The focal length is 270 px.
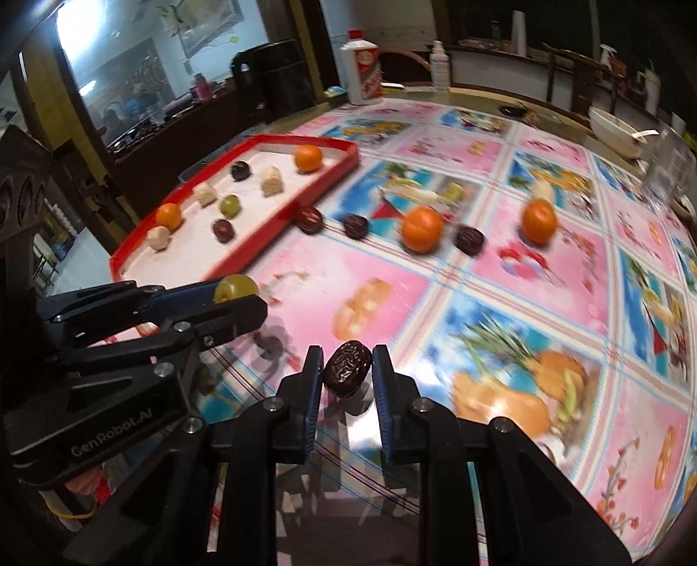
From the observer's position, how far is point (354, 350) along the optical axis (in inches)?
4.63

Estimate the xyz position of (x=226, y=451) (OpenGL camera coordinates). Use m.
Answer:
(-0.035, -0.049, -0.063)

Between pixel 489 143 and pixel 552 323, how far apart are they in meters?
0.291

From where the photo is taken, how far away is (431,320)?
16.8cm

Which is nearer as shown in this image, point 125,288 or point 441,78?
point 125,288

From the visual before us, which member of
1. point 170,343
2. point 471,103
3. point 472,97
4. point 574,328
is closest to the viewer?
point 170,343

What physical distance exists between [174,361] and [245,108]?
68.3cm

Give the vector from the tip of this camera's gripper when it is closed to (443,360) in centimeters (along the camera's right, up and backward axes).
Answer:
(5.8, -0.8, -2.1)

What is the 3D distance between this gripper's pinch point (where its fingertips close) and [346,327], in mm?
47

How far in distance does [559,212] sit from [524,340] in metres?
0.167

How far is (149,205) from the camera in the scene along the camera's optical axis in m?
1.019

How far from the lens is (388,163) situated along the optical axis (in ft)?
0.972

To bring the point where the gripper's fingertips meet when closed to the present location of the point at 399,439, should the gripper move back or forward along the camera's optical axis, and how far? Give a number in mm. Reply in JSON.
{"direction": "back", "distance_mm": 62}

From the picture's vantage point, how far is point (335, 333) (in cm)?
17.4

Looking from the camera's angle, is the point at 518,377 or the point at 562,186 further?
the point at 562,186

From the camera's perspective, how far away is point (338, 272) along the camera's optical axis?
0.205m

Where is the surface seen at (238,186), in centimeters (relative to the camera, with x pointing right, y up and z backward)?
(-14.3, 13.4, -32.0)

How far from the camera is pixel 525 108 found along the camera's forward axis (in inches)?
15.28

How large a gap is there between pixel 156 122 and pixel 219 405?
1498 millimetres

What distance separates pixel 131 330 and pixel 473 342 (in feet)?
1.002

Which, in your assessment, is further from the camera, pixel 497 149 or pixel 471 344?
pixel 497 149

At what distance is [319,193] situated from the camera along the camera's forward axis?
0.258m

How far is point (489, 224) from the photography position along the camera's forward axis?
210mm

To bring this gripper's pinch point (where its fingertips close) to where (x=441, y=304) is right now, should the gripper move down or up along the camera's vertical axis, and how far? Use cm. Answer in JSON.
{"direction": "up", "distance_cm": 2.4}

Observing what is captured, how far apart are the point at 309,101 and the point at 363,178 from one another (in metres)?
0.493

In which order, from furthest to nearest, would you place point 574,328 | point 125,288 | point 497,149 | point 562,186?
point 497,149, point 562,186, point 574,328, point 125,288

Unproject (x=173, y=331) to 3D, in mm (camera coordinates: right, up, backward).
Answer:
(-66, -17, -87)
